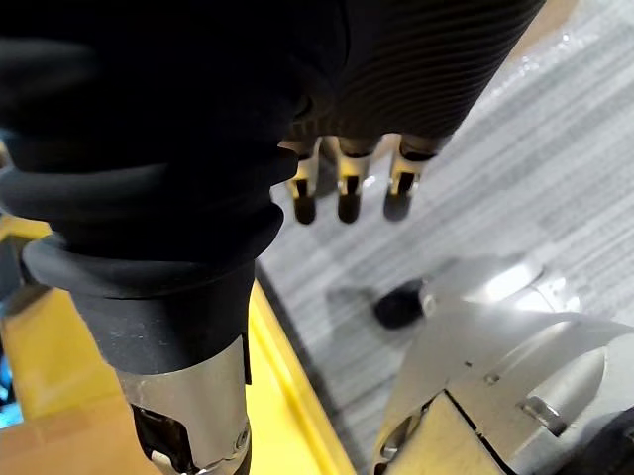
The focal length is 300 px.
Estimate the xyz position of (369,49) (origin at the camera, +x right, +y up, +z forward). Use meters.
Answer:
(0.013, 0.042, 0.062)

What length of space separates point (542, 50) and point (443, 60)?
2.300 ft

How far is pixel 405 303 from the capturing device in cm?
56.7

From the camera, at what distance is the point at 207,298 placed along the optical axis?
0.220 feet

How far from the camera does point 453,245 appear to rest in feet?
1.815

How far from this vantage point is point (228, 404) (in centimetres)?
8.4

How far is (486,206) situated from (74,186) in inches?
24.27

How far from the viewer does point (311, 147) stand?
12.7 cm

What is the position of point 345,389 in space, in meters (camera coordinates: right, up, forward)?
(0.070, -0.271, 0.582)

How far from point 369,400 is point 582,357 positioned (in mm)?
539

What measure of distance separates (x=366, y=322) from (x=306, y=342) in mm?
129

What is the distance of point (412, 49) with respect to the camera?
6.3 cm

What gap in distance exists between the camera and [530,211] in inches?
20.69

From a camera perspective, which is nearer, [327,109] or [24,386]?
[327,109]

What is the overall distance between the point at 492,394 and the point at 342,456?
0.398 meters

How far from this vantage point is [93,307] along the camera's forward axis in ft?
0.208

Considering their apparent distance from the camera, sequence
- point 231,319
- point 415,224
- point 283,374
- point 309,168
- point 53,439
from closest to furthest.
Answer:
1. point 231,319
2. point 309,168
3. point 53,439
4. point 283,374
5. point 415,224

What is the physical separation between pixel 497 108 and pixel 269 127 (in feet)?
2.148

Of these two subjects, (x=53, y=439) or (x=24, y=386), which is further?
(x=24, y=386)

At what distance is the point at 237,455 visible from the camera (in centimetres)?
9.6

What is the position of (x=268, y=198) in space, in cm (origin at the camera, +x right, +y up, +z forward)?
(-1.0, 1.2, 7.2)

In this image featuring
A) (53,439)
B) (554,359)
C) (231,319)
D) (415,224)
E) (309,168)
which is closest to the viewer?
(231,319)

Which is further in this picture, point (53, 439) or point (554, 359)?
point (53, 439)
